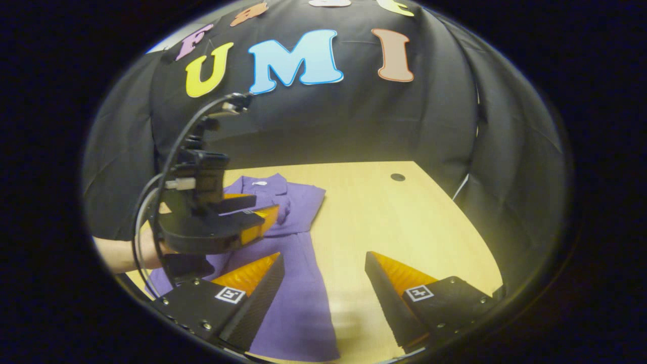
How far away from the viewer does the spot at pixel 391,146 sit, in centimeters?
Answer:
62.7 cm from the camera.
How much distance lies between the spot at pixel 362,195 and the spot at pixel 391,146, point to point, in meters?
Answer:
About 0.321 m apart.
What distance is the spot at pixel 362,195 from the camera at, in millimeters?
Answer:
The depth is 469 mm.
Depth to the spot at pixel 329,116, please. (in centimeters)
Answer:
About 54.3 cm from the camera.
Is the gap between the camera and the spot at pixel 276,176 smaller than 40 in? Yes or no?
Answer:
yes
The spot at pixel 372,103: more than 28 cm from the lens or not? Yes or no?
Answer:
yes
